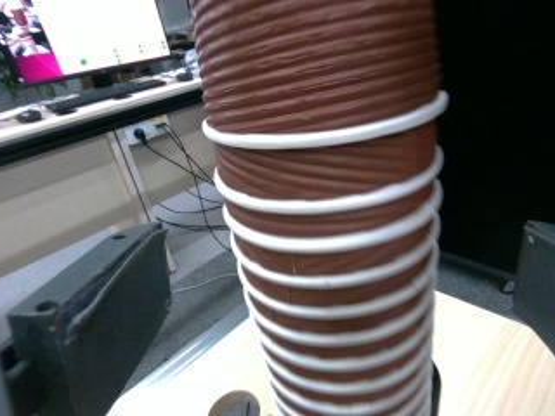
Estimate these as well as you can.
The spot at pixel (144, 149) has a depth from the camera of 1413 mm.
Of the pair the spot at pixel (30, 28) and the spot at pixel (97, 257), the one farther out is the spot at pixel (30, 28).
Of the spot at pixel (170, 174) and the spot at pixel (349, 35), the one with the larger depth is the spot at pixel (170, 174).
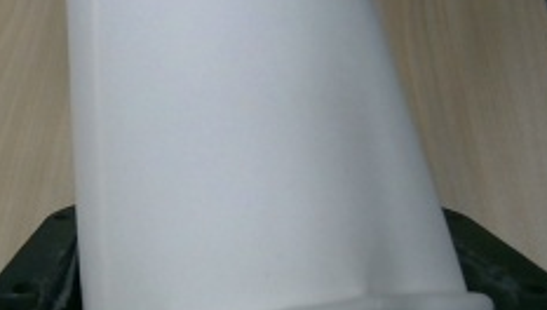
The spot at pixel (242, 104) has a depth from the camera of 70 mm.
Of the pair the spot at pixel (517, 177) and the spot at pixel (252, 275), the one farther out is the spot at pixel (517, 177).
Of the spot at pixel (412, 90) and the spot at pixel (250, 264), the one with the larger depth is the spot at pixel (412, 90).
